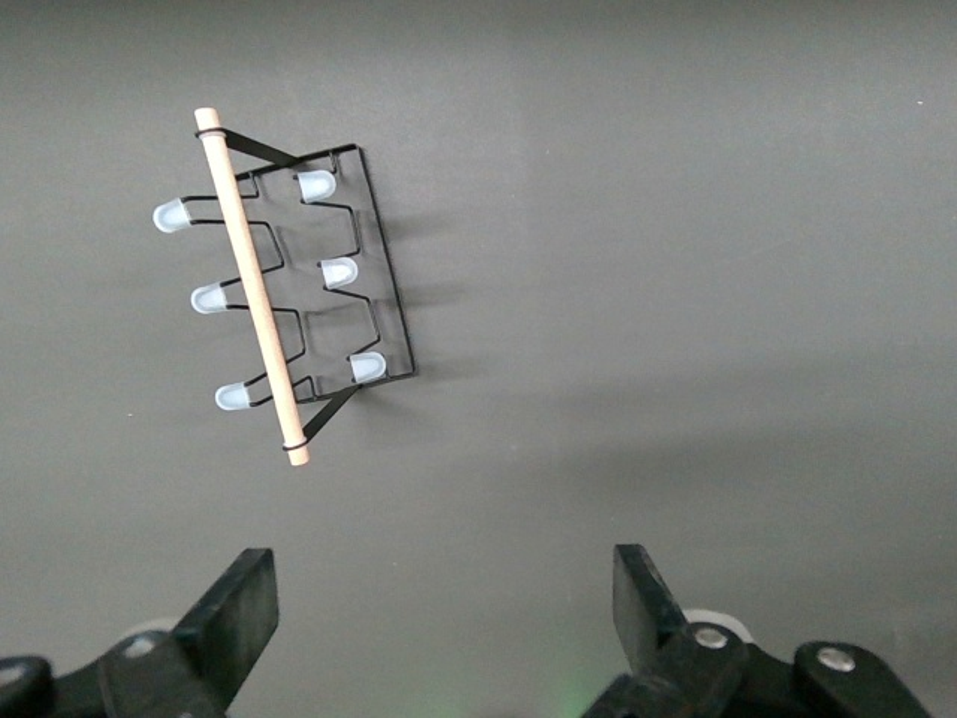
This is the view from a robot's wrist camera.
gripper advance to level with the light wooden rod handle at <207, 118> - 22.7 centimeters.
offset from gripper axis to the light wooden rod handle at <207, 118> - 16.9 centimeters left; 20.3 centimeters up.
